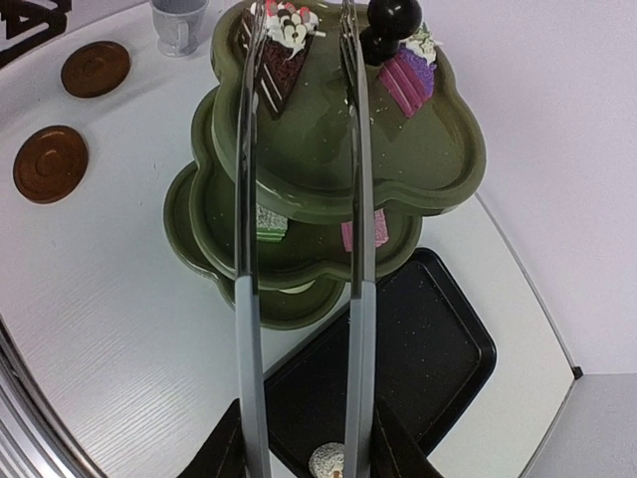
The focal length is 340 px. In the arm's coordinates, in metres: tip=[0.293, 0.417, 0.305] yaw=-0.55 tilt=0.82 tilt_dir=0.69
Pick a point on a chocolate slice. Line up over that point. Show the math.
Chocolate slice: pixel (279, 50)
Where the gripper would land: (223, 362)
Error right in the picture ~ -0.005 m (measured in the arm's xy plane; from this camera angle, the point appears right of the landing spot)
Error up in the picture ~ 0.175 m
Picture right, in the arm's axes = (cos(yaw), sin(yaw)) = (cos(-0.55), sin(-0.55)) = (0.853, -0.523)
Picture up, in the arm's axes = (-sin(yaw), cos(yaw)) = (0.523, 0.853)
Move = error right * picture right + error up * picture up = -0.005 * (0.853, -0.523) + 0.175 * (0.523, 0.853) = (0.087, 0.152) m
New position = tip + move = (0.293, 0.417) + (0.087, 0.152) = (0.380, 0.569) m
Length of the move = sqrt(0.087**2 + 0.152**2) = 0.175 m
Lined up to begin with (within 0.02 m)? 0.175 >= 0.02, so no
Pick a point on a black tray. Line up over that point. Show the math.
Black tray: pixel (438, 349)
Where the gripper would land: (223, 362)
Error right in the picture ~ 0.304 m
Error up in the picture ~ 0.006 m
Picture right, in the arm's axes = (cos(yaw), sin(yaw)) = (cos(-0.55), sin(-0.55)) = (0.853, -0.523)
Picture up, in the arm's axes = (-sin(yaw), cos(yaw)) = (0.523, 0.853)
Move = error right * picture right + error up * picture up = 0.304 * (0.853, -0.523) + 0.006 * (0.523, 0.853) = (0.262, -0.154) m
New position = tip + move = (0.293, 0.417) + (0.262, -0.154) = (0.555, 0.263) m
Length of the move = sqrt(0.262**2 + (-0.154)**2) = 0.304 m
Lined up to begin with (within 0.02 m)? 0.304 >= 0.02, so no
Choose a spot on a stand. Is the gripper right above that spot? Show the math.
Stand: pixel (438, 159)
Where the gripper would land: (223, 362)
Error right in the picture ~ 0.107 m
Error up in the picture ~ 0.134 m
Picture right, in the arm's axes = (cos(yaw), sin(yaw)) = (cos(-0.55), sin(-0.55)) = (0.853, -0.523)
Picture up, in the arm's axes = (-sin(yaw), cos(yaw)) = (0.523, 0.853)
Move = error right * picture right + error up * picture up = 0.107 * (0.853, -0.523) + 0.134 * (0.523, 0.853) = (0.161, 0.058) m
New position = tip + move = (0.293, 0.417) + (0.161, 0.058) = (0.454, 0.475) m
Length of the move = sqrt(0.161**2 + 0.058**2) = 0.171 m
Lined up (within 0.02 m)? 0.171 >= 0.02, so no
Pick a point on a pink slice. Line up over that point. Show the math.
Pink slice: pixel (408, 75)
Where the gripper would land: (223, 362)
Error right in the picture ~ 0.079 m
Error up in the picture ~ 0.181 m
Picture right, in the arm's axes = (cos(yaw), sin(yaw)) = (cos(-0.55), sin(-0.55)) = (0.853, -0.523)
Picture up, in the arm's axes = (-sin(yaw), cos(yaw)) = (0.523, 0.853)
Move = error right * picture right + error up * picture up = 0.079 * (0.853, -0.523) + 0.181 * (0.523, 0.853) = (0.162, 0.113) m
New position = tip + move = (0.293, 0.417) + (0.162, 0.113) = (0.455, 0.530) m
Length of the move = sqrt(0.162**2 + 0.113**2) = 0.198 m
Lined up to begin with (within 0.02 m)? 0.198 >= 0.02, so no
